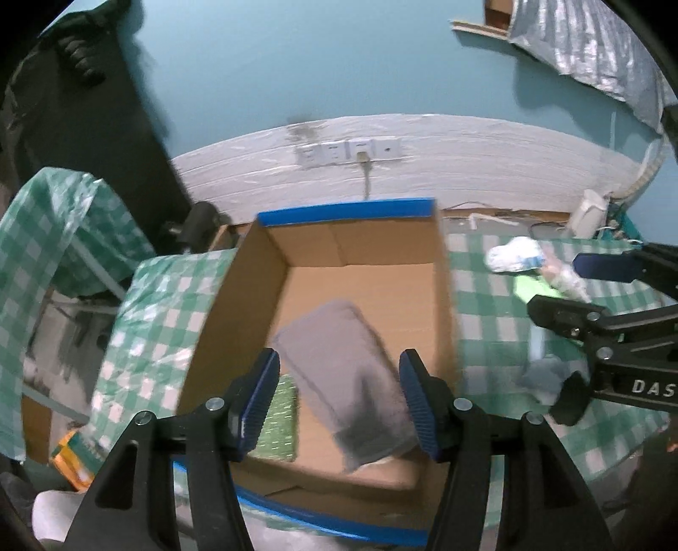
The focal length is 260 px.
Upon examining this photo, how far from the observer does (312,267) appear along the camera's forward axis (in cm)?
38.6

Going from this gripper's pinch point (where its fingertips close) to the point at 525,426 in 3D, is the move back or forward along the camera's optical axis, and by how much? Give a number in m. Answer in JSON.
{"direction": "back", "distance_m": 0.074}

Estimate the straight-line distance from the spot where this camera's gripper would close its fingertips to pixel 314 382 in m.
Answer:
0.143

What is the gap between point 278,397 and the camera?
268 mm

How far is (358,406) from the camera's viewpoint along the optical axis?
213mm

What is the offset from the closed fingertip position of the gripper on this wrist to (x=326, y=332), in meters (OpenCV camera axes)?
(-0.012, 0.018, 0.153)

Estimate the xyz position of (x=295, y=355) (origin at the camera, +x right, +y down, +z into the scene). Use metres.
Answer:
(-0.046, 0.079, 0.281)

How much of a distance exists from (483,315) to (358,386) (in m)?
0.192

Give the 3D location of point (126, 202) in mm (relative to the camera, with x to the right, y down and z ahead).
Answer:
(-674, -265, 594)

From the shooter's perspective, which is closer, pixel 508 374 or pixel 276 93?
pixel 508 374

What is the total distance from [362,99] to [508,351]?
28.33 inches

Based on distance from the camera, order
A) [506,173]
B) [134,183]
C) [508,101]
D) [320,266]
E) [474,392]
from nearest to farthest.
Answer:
1. [474,392]
2. [320,266]
3. [508,101]
4. [134,183]
5. [506,173]

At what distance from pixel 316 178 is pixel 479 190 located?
0.599m

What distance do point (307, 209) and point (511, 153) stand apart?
82.5cm

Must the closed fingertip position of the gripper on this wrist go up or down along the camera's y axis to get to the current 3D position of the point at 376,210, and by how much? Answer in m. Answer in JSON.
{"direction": "up", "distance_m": 0.117}

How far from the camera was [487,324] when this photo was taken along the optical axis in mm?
290

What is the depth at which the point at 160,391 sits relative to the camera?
1.016ft

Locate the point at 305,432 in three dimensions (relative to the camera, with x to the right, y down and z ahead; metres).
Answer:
(-0.035, 0.164, 0.254)

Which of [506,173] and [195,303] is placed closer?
[195,303]

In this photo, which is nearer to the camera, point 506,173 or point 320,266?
point 320,266

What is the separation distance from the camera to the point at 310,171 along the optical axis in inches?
32.63

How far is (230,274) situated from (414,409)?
24.4cm

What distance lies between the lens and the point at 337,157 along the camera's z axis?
0.780 metres

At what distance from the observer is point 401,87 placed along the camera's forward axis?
564mm

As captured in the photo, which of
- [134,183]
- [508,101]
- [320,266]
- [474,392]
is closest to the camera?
[474,392]

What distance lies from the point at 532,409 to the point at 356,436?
0.714 feet

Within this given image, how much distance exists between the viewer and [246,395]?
78 millimetres
